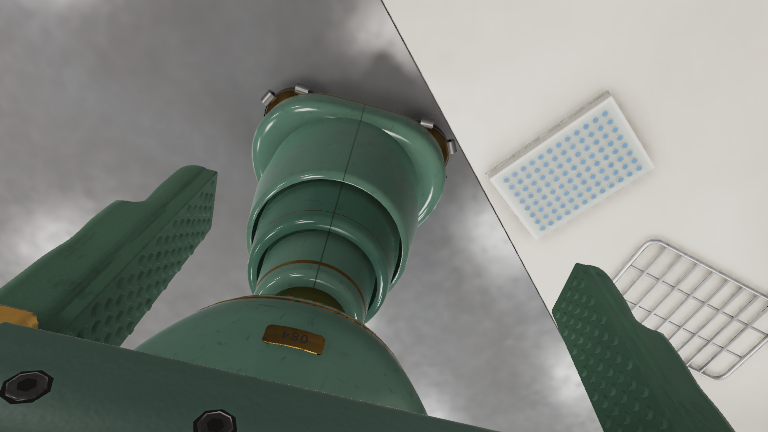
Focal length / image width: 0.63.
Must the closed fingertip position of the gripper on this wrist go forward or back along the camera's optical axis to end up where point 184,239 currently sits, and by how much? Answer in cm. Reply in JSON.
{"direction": "back", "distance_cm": 2.5}

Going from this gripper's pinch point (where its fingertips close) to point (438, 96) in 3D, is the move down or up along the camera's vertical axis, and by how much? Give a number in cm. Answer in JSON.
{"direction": "up", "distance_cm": 11.5}

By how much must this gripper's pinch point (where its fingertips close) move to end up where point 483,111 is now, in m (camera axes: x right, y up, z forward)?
(0.086, 0.103, 0.290)

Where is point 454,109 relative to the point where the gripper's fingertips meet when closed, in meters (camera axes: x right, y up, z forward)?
(0.060, 0.105, 0.290)

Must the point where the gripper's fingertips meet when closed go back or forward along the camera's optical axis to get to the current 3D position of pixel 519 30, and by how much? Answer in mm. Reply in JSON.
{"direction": "forward", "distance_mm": 259}

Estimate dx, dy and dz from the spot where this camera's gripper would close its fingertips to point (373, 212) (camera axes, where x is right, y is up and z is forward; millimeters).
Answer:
(-21, 15, 709)

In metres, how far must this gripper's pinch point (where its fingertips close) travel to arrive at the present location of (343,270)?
0.59

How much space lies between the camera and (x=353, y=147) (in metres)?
0.96

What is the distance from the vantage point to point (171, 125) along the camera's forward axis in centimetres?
139.5

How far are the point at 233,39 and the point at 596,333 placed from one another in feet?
4.38

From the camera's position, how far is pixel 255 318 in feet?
1.63

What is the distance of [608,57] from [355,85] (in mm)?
971

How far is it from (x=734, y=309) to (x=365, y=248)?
489 millimetres

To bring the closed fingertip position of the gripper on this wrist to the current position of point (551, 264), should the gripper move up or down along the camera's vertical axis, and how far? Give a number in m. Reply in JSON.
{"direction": "down", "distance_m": 0.041}

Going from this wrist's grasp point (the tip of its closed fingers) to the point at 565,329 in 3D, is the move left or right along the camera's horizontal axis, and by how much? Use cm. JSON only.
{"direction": "right", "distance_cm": 5.1}

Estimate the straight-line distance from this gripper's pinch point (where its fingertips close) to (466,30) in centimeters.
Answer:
31.5

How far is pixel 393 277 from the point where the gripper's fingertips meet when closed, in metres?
0.90

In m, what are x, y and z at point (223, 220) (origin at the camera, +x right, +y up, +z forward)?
(-0.496, -0.014, 1.521)

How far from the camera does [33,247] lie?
5.223 ft

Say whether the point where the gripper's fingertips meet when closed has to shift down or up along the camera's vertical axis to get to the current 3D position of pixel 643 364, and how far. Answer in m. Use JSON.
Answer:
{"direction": "down", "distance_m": 0.025}
